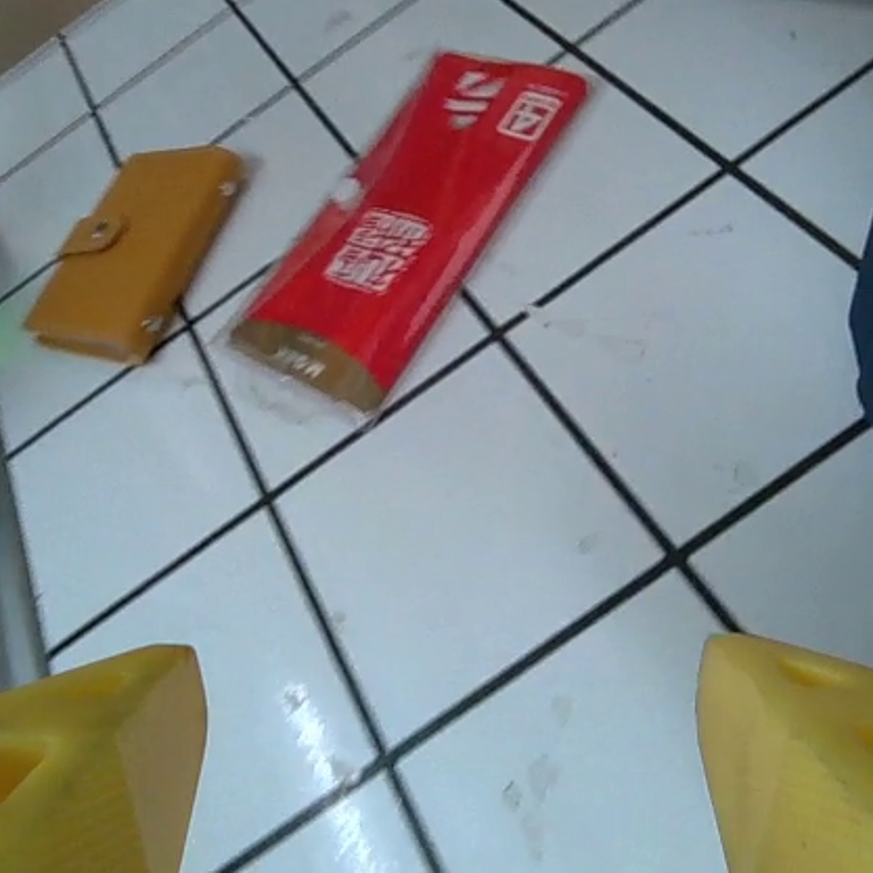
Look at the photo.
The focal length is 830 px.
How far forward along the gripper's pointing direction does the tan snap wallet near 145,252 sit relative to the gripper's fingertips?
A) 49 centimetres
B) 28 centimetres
B) 28 centimetres
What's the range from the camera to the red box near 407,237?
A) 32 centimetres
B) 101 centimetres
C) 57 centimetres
A) 32 centimetres
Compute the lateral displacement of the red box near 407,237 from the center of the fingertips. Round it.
1 centimetre to the left.
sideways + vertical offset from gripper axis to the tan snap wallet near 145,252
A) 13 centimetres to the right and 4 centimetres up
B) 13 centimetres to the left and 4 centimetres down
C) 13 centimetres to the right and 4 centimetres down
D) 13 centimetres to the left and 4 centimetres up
B) 13 centimetres to the left and 4 centimetres down
